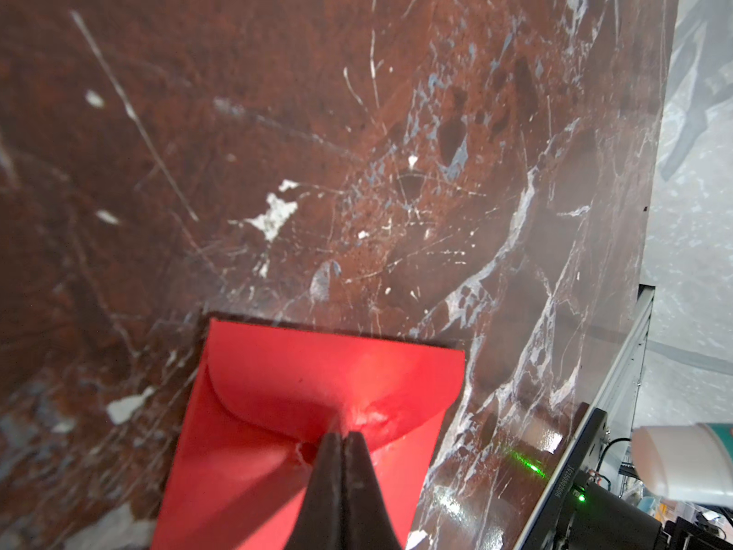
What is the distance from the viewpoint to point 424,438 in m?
0.14

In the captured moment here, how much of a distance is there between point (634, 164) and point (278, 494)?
0.36 meters

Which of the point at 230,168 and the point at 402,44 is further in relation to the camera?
the point at 402,44

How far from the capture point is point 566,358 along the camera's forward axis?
0.852 feet

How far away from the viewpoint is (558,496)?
0.30 metres

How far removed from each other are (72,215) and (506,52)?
152 millimetres

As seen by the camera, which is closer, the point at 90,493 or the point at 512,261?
the point at 90,493

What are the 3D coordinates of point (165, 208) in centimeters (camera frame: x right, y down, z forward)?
(-4.1, -1.3, 5.9)

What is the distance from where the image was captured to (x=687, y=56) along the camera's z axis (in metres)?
0.35

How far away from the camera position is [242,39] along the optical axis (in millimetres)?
63

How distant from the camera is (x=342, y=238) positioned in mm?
90

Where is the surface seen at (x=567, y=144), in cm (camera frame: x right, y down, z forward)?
(11.3, -6.9, 18.4)

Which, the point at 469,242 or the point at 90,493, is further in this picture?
the point at 469,242

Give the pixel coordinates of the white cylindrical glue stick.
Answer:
(710,469)

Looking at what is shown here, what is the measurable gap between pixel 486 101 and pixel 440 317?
82 mm

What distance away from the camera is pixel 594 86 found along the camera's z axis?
195 millimetres

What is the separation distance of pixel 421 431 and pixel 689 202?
480mm

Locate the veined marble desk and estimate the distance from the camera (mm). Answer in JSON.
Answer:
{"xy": [287, 142], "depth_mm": 74}

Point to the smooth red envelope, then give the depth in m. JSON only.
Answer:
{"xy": [310, 371], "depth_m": 0.087}

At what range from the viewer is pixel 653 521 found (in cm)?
27.7
